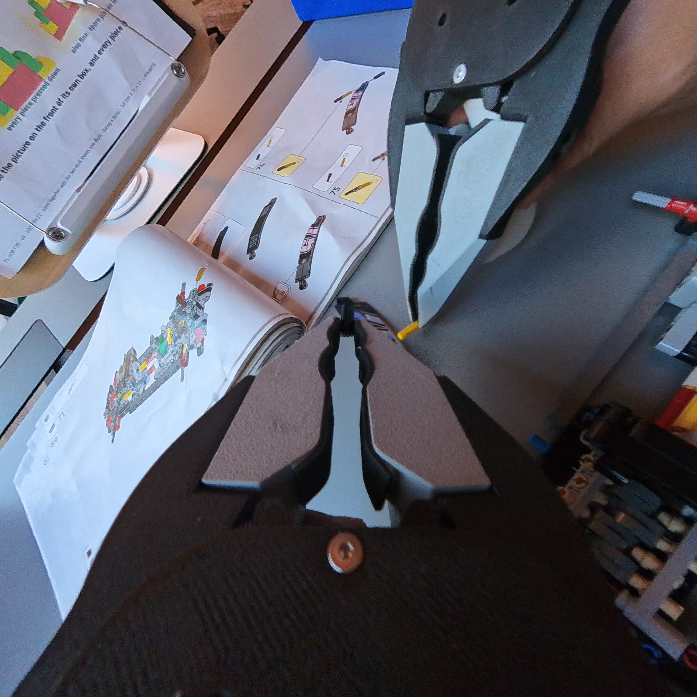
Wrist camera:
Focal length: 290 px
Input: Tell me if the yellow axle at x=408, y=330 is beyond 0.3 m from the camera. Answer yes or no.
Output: No
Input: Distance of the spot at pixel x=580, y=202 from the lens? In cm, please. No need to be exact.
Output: 18 cm
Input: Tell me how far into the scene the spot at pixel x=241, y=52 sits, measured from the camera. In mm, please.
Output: 412 mm
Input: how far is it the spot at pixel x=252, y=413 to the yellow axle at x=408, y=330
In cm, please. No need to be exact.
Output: 12 cm
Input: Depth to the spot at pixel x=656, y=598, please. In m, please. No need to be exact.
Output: 0.09 m
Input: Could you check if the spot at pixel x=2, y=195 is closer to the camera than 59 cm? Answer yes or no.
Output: Yes
